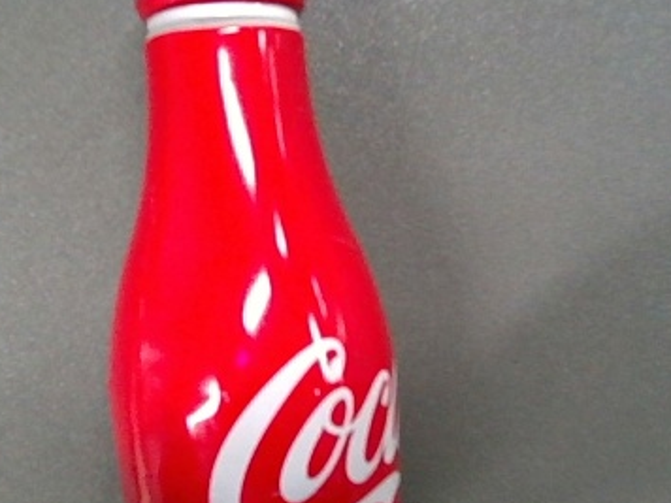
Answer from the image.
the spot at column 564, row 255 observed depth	15.9 cm.
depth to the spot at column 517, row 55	15.5 cm.
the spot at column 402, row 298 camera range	15.9 cm.
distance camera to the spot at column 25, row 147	15.2 cm.
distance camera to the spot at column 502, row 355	16.1 cm.
